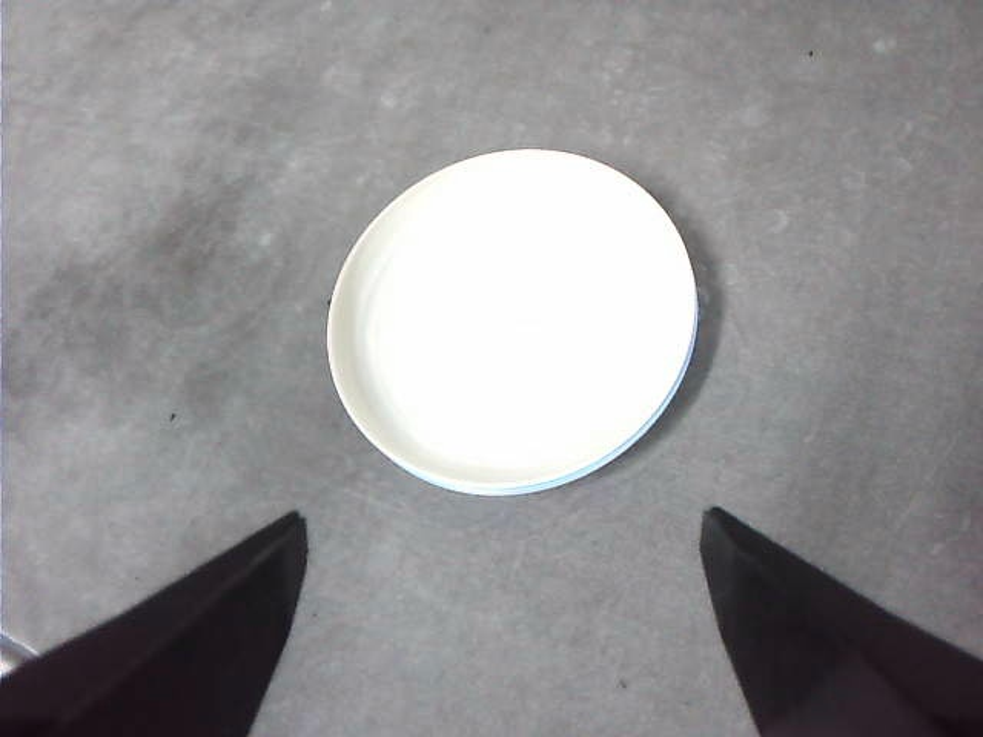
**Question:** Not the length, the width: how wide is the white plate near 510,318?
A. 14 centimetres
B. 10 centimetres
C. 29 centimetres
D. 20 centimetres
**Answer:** D

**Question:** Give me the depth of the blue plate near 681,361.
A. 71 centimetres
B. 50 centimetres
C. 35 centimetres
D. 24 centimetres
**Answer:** C

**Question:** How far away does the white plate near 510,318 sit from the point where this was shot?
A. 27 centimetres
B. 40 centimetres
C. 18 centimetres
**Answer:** B

